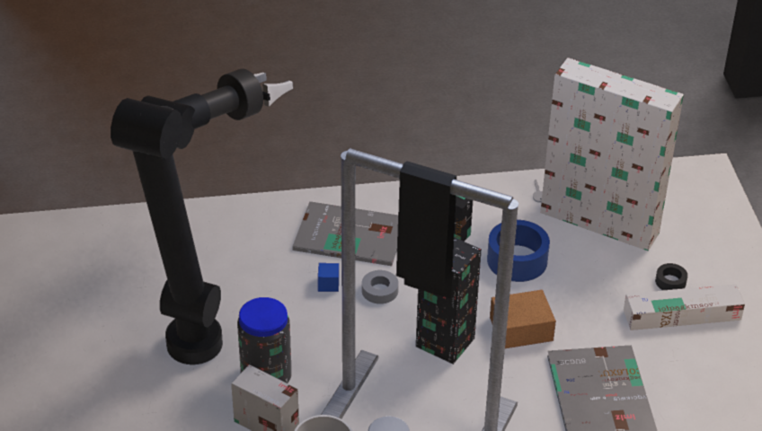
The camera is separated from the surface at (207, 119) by 2.50 metres.
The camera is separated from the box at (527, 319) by 2.54 metres.
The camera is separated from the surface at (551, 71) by 4.13 metres.
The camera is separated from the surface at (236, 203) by 2.81 metres.
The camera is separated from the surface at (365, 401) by 2.47 metres.
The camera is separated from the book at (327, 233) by 2.74 metres.
